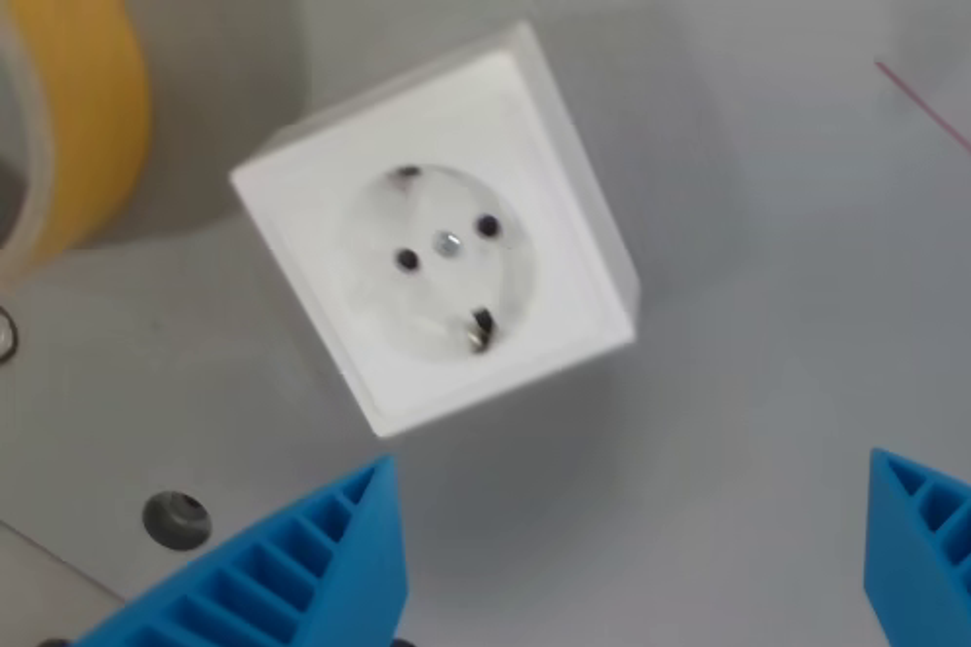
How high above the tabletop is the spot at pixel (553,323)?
5 centimeters
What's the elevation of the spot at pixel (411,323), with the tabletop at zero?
4 centimeters
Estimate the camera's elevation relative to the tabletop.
28 centimeters
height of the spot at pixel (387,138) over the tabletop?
5 centimeters
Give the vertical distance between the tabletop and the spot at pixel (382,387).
5 centimeters
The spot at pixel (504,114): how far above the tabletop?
5 centimeters
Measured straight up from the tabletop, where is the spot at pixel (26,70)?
5 centimeters
